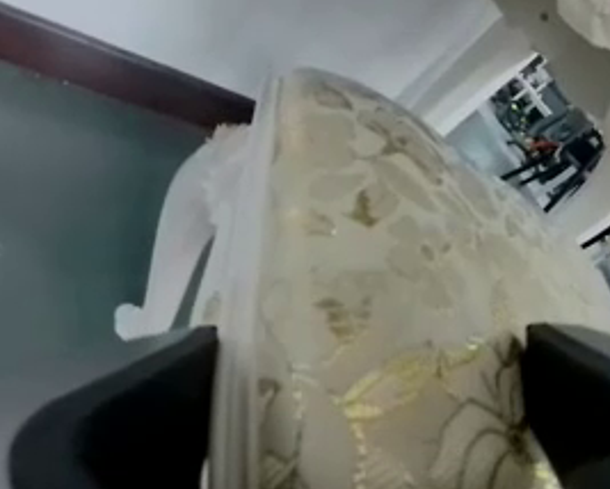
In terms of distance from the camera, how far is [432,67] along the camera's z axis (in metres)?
0.60

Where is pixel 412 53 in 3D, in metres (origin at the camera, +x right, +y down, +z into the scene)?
(0.201, -0.371, 0.580)

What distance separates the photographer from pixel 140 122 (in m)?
0.64

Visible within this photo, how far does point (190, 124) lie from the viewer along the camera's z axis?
69.3 centimetres

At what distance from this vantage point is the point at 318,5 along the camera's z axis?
1.574ft

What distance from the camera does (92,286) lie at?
0.49 m

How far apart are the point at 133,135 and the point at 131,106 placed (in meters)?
0.07

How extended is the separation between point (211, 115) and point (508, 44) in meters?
0.60

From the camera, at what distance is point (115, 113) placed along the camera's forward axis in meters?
0.61

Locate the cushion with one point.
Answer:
(373,421)

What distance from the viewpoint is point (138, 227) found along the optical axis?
0.56 m

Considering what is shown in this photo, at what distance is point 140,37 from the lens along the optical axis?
505mm

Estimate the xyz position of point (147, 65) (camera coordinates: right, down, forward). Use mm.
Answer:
(-297, -304, 560)

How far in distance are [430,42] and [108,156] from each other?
0.63 metres

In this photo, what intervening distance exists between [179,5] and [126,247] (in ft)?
1.26
